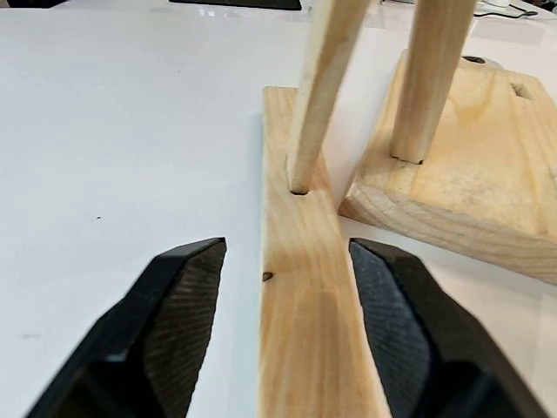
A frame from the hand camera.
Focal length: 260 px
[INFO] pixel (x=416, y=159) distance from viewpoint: 14.4 centimeters
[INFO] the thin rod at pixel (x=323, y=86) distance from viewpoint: 9.3 centimeters
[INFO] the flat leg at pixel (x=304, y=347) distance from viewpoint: 8.9 centimeters
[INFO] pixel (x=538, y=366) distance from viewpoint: 10.4 centimeters
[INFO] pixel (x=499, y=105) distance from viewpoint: 20.2 centimeters
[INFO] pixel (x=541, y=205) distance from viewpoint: 13.2 centimeters
